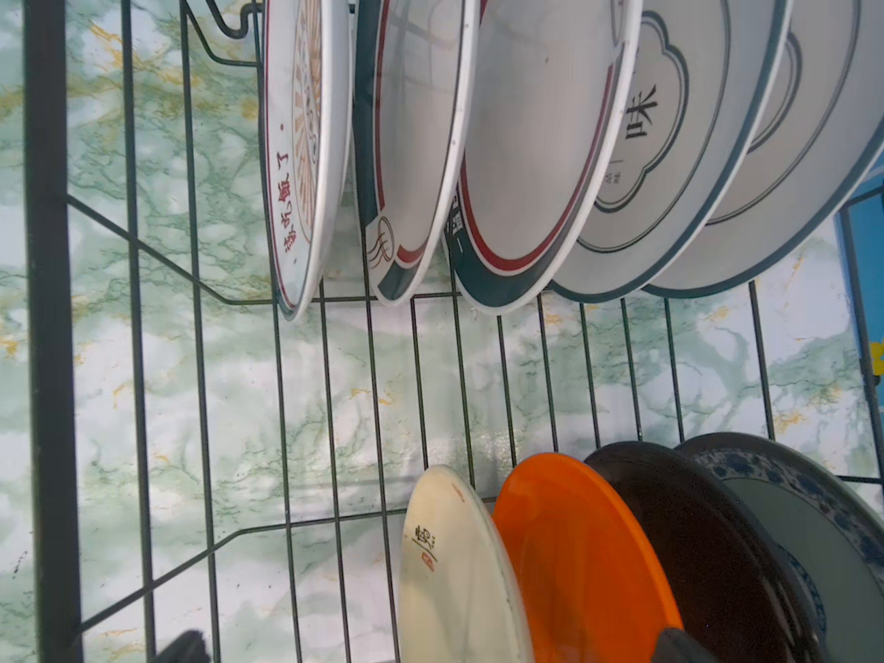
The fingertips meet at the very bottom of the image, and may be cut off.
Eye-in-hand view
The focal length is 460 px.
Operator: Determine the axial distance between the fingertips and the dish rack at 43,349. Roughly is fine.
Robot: Approx. 2in.
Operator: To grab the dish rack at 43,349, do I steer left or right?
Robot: It's left for the dish rack at 43,349.
